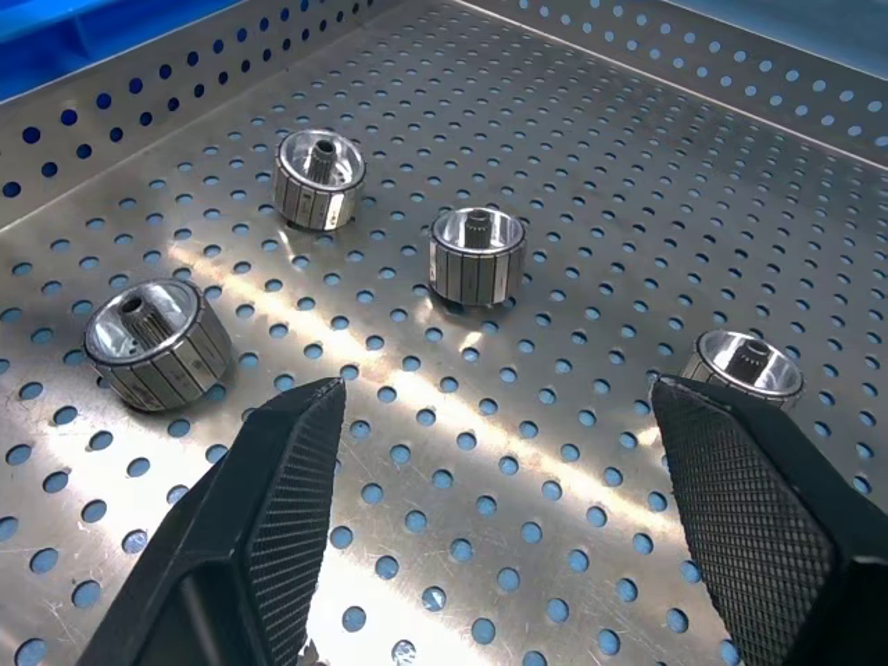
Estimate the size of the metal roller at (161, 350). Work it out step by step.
True size: about 4.5 cm
Edge pixels: (122, 291), (194, 399)
Apparent size = sqrt((194 - 122)^2 + (399 - 291)^2) = 130 px
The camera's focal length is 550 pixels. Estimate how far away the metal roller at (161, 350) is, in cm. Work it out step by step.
Depth = focal length * true size / apparent size = 550 * 4.5 / 130 = 19.0 cm
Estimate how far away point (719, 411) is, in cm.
8.1
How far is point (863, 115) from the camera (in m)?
0.348
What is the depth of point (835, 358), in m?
0.248
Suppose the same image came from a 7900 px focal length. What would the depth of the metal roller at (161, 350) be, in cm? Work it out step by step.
Depth = focal length * true size / apparent size = 7900 * 4.5 / 130 = 273.5 cm
